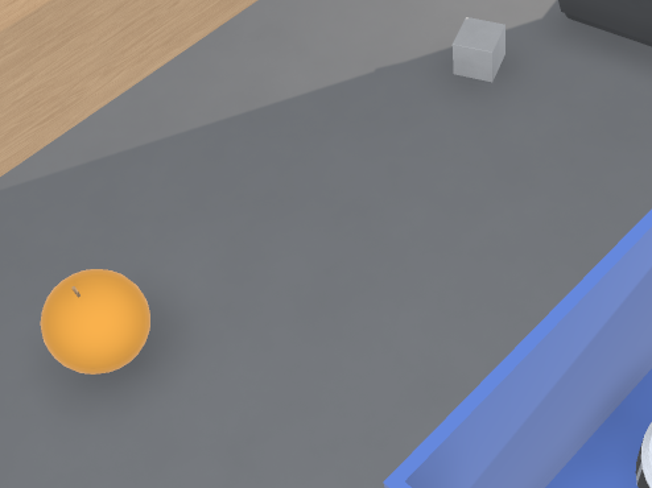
(1) Please identify which of the point at 131,207 and the point at 635,344 is nearest the camera.
Solution: the point at 635,344
(2) what's the real distance the cube at 479,49 to the point at 232,482
Solution: 406 mm
(3) how far away is the point at 467,412 from the point at 419,133
Solution: 421 mm
